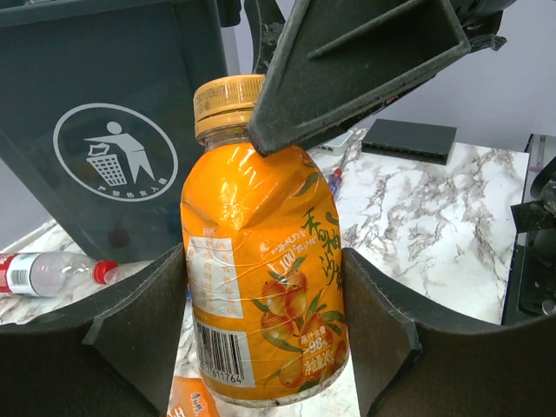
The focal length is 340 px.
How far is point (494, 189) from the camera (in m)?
0.544
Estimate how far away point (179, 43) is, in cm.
30.8
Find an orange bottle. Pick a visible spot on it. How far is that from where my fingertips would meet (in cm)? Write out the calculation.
Where the fingertips would meet: pixel (265, 256), depth ≈ 14.9 cm
Orange bottle: pixel (261, 230), depth ≈ 11.4 cm
Ahead = object depth - fingertip depth = 11.4 - 14.9 = -3.5 cm
Right of the fingertips ≈ 0.0 cm
Down from the fingertips ≈ -1.3 cm
Total distance = √(ahead² + right² + down²) = √((-3.5)² + 0.0² + (-1.3)²) = 3.7 cm
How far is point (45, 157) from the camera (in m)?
0.378
